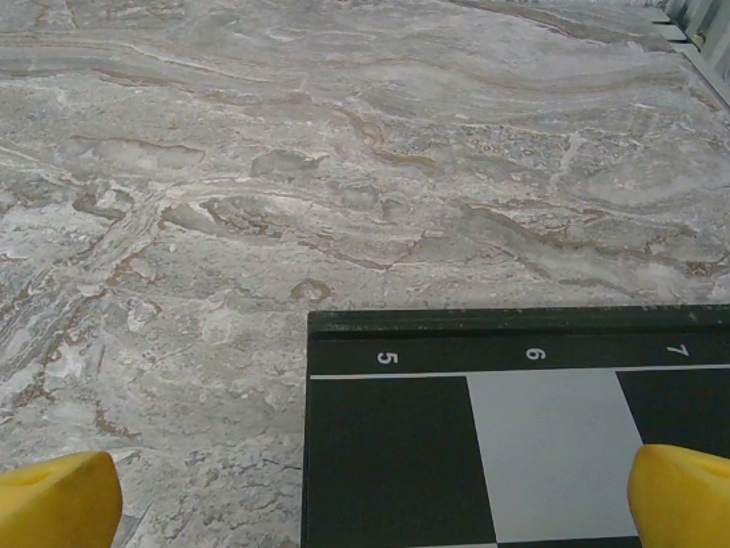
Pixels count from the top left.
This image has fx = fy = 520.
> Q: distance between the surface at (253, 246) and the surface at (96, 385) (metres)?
0.077 m
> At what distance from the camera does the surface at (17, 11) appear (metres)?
0.336 m
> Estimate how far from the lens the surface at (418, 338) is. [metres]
0.141 m
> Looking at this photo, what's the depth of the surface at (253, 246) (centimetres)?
21.4 cm
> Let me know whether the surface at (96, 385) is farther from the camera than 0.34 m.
no
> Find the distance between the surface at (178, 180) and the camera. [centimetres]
23.9 cm
